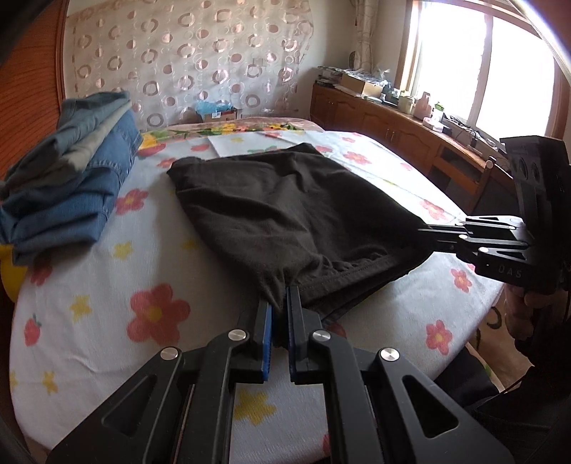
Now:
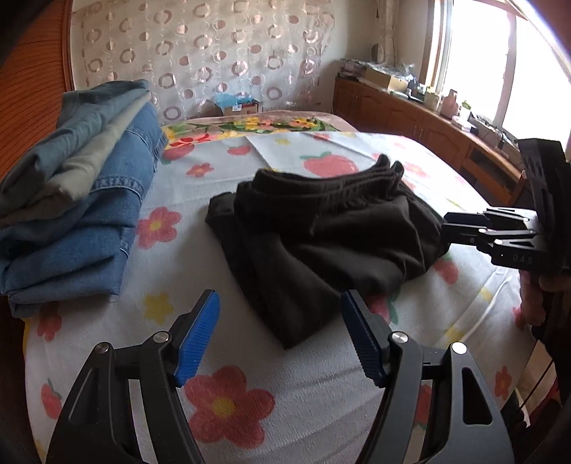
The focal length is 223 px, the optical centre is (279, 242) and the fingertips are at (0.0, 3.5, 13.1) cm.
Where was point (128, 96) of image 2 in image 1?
[114, 104]
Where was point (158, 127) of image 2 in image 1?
[137, 130]
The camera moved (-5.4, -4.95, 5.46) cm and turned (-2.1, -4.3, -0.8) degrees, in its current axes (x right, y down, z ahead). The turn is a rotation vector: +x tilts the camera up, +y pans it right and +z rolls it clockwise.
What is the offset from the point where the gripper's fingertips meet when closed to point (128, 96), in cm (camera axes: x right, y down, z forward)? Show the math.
Same point in image 1: (114, 104)
Lens distortion: too large to triangulate
Depth by eye ≈ 15.5 cm
Right of the camera ≈ -16.1 cm
Down from the camera ≈ -15.6 cm
From the fingertips = (right, down, depth) - fingertips = (-16.1, -15.6, 15.5) - (0.0, 3.5, 13.1) = (-16.1, -19.1, 2.4) cm
Is that point where the fingertips would close? no
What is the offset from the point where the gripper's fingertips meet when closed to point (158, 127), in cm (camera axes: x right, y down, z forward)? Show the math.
Same point in image 1: (137, 130)
Lens distortion: too large to triangulate
Depth by eye ≈ 20.7 cm
Right of the camera ≈ -14.2 cm
Down from the camera ≈ -13.5 cm
From the fingertips = (right, down, depth) - fingertips = (-14.2, -13.5, 20.7) - (0.0, 3.5, 13.1) = (-14.2, -17.0, 7.6) cm
Is that point where the fingertips would close? no
